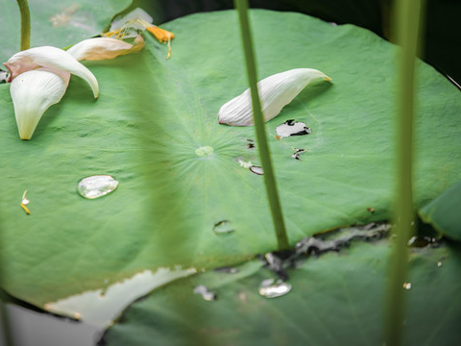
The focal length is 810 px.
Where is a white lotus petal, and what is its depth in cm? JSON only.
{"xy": [269, 96], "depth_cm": 67.0}
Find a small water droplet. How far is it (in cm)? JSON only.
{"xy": [96, 185], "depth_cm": 61.1}
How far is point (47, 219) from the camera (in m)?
0.587
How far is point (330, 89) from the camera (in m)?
0.701
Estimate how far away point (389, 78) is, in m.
0.708
